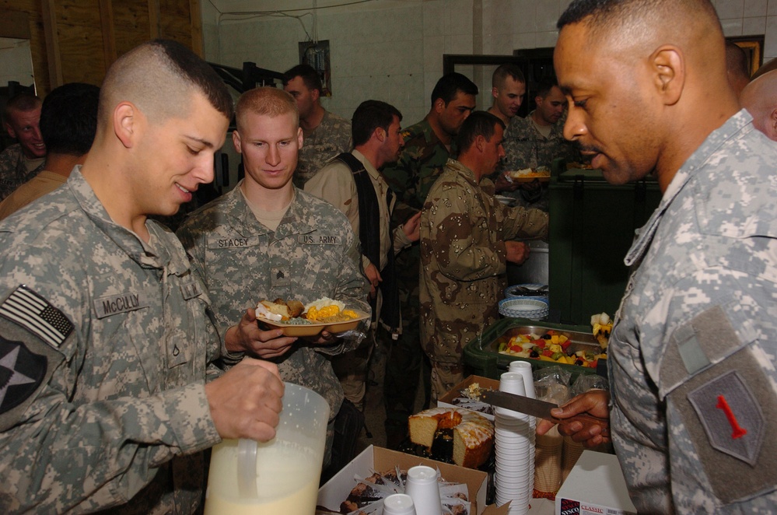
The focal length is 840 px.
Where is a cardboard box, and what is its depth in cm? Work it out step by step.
Location: (464, 385)
Edges: (437, 401), (498, 386)
Size in pixels = √((498 − 437)² + (401 − 386)²) = 63 px
Actual size ≈ 16.0 cm
Depth = focal length × actual size / size in pixels = 840 × 16.0 / 63 = 213.3 cm
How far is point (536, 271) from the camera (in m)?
3.255
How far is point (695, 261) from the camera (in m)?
1.261
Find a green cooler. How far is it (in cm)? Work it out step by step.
Location: (592, 239)
Edges: (573, 324), (600, 169)
Size in pixels = √((600 − 573)² + (324 − 169)²) = 157 px
Actual size ≈ 46.6 cm
Depth = focal length × actual size / size in pixels = 840 × 46.6 / 157 = 249.3 cm
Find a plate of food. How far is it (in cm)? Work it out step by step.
Location: (308, 317)
Edges: (257, 315), (368, 317)
Size in pixels = √((368 − 257)² + (317 − 315)²) = 111 px
Actual size ≈ 26.7 cm
Depth = focal length × actual size / size in pixels = 840 × 26.7 / 111 = 202.1 cm
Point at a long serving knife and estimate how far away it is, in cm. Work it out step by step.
Location: (537, 408)
Edges: (481, 393), (608, 427)
Size in pixels = √((608 − 481)² + (427 − 393)²) = 131 px
Actual size ≈ 26.2 cm
Depth = focal length × actual size / size in pixels = 840 × 26.2 / 131 = 168.0 cm
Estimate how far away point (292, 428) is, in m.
1.415
